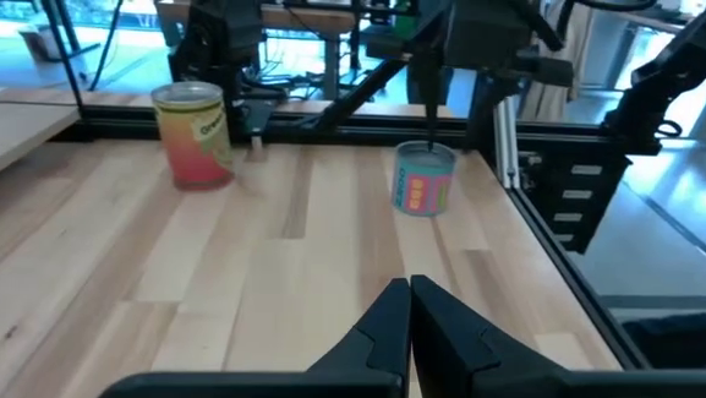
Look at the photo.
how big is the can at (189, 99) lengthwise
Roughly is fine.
I make the can at (189, 99) about 11 cm.

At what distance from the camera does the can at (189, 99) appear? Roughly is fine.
Its depth is about 39 cm.

